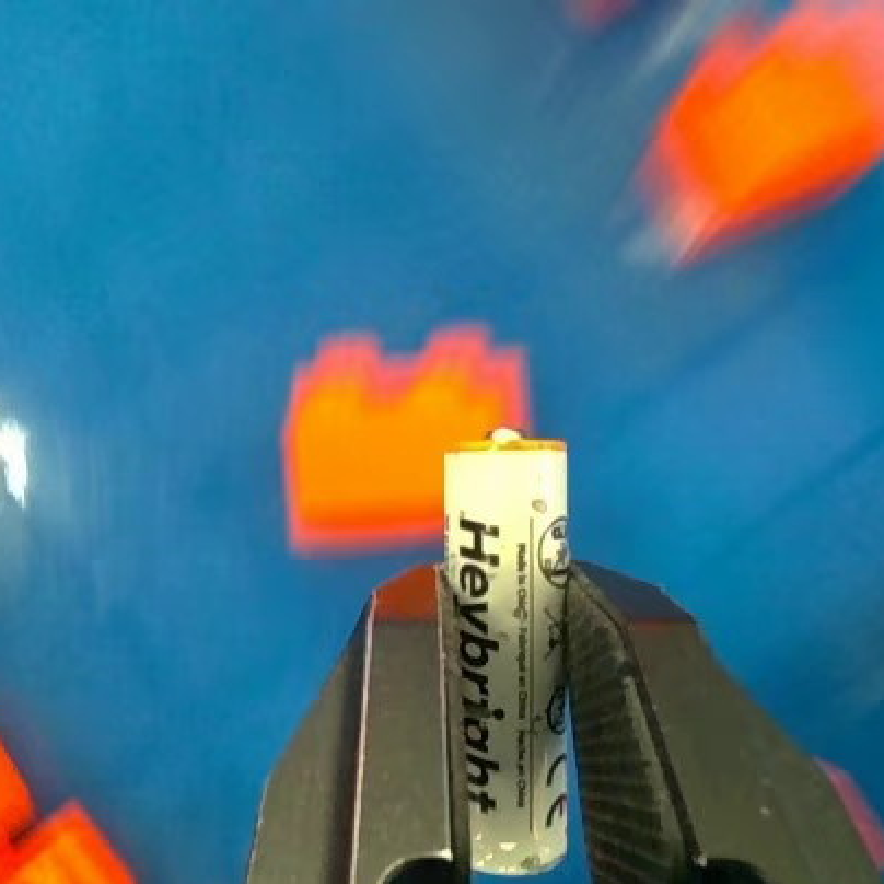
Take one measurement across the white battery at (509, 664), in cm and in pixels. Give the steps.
Physical span ≈ 5.1 cm
Edge pixels: (504, 434), (515, 873)
Apparent span = √((515 − 504)² + (873 − 434)²) = 439 px
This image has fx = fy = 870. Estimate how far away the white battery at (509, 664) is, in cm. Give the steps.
Distance from the camera = focal length × physical span / apparent span = 870 × 5.1 / 439 = 10.1 cm
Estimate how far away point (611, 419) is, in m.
0.15
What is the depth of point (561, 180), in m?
0.15
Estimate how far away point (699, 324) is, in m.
0.15
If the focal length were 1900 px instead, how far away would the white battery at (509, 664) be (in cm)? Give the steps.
Distance from the camera = focal length × physical span / apparent span = 1900 × 5.1 / 439 = 22.1 cm
